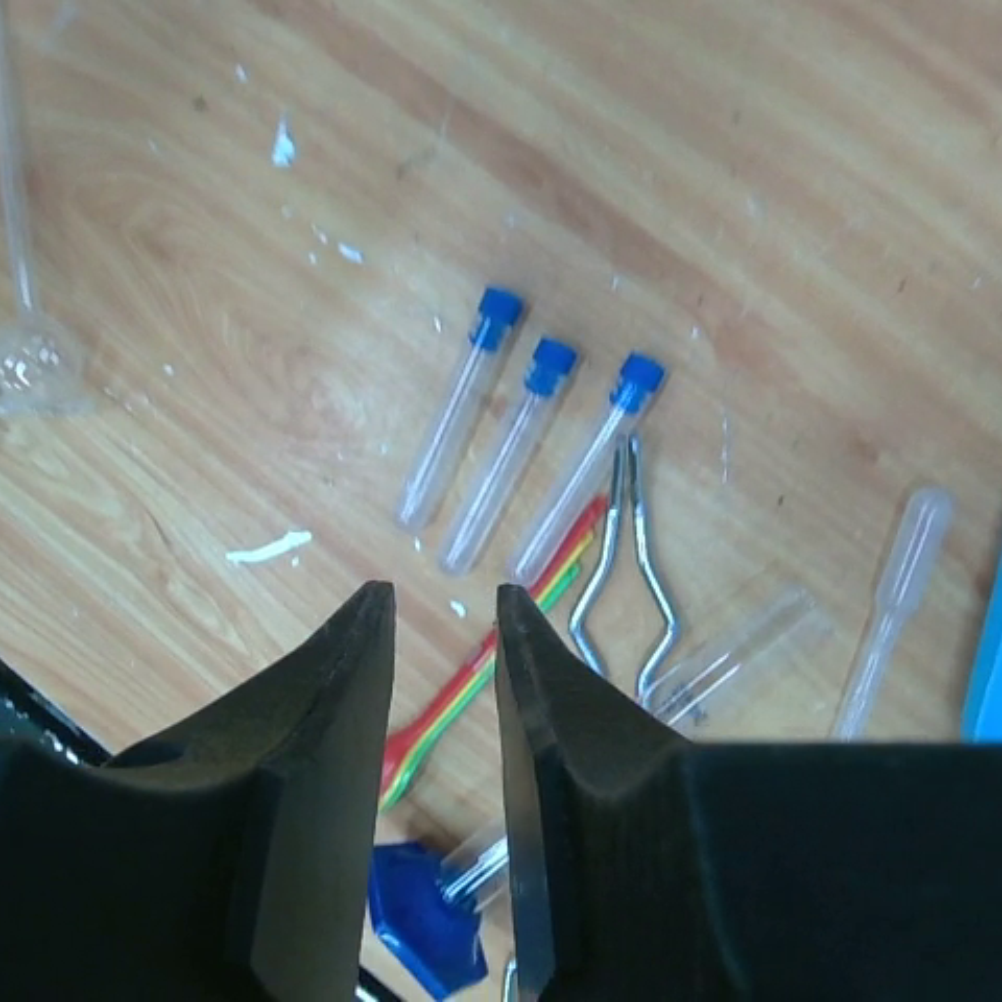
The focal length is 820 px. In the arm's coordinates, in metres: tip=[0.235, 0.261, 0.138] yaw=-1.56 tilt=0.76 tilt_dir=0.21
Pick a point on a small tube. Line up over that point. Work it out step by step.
Small tube: at (927, 520)
Where the gripper would land: (528, 509)
Error right in the picture ≈ 0.122 m
Error up in the picture ≈ 0.001 m
Picture right, in the arm's axes = (cos(yaw), sin(yaw)) = (cos(-1.56), sin(-1.56)) = (0.011, -1.000)
Picture up, in the arm's axes = (-sin(yaw), cos(yaw)) = (1.000, 0.011)
Move = error right × picture right + error up × picture up = 0.122 × (0.011, -1.000) + 0.001 × (1.000, 0.011) = (0.002, -0.122) m
Target = tip + move = (0.235, 0.261) + (0.002, -0.122) = (0.237, 0.139) m
Length of the move = √(0.002² + (-0.122)²) = 0.122 m
Already lined up (within 0.02 m)? 0.122 ≥ 0.02, so no
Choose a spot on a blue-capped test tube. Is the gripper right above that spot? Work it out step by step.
Blue-capped test tube: at (499, 307)
Where the gripper would land: (528, 509)
Error right in the picture ≈ -0.008 m
Error up in the picture ≈ 0.065 m
Picture right, in the arm's axes = (cos(yaw), sin(yaw)) = (cos(-1.56), sin(-1.56)) = (0.011, -1.000)
Picture up, in the arm's axes = (-sin(yaw), cos(yaw)) = (1.000, 0.011)
Move = error right × picture right + error up × picture up = -0.008 × (0.011, -1.000) + 0.065 × (1.000, 0.011) = (0.065, 0.009) m
Target = tip + move = (0.235, 0.261) + (0.065, 0.009) = (0.300, 0.270) m
Length of the move = √(0.065² + 0.009²) = 0.066 m
Lined up (within 0.02 m)? 0.066 ≥ 0.02, so no
